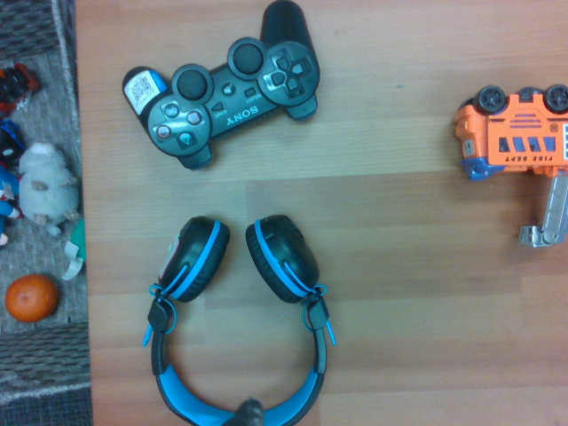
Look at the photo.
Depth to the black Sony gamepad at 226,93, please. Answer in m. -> 0.383 metres
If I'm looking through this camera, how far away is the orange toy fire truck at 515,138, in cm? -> 38.6 centimetres
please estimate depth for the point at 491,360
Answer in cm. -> 41.9 centimetres
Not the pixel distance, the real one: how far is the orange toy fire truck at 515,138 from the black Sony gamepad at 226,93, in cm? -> 20.8 centimetres
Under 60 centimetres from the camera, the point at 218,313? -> yep
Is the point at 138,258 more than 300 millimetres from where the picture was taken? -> yep
